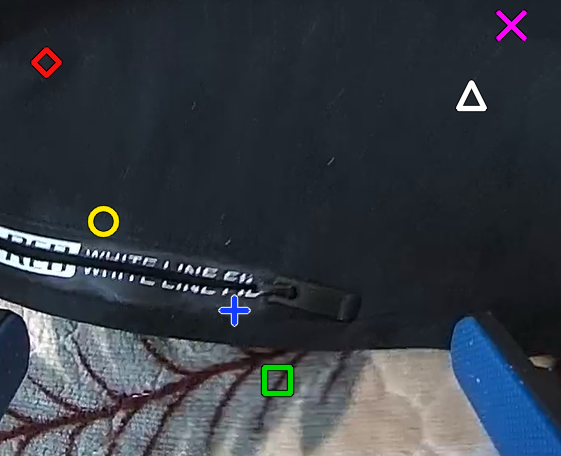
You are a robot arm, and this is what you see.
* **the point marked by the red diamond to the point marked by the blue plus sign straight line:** 11.1 cm
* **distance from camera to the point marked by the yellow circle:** 13.9 cm
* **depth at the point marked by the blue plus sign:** 13.2 cm
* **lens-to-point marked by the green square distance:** 13.0 cm
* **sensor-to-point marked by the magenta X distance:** 16.8 cm
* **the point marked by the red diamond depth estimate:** 15.9 cm
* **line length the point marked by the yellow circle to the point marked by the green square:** 6.6 cm
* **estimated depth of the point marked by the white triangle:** 15.8 cm
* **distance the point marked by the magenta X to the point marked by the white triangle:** 4.1 cm
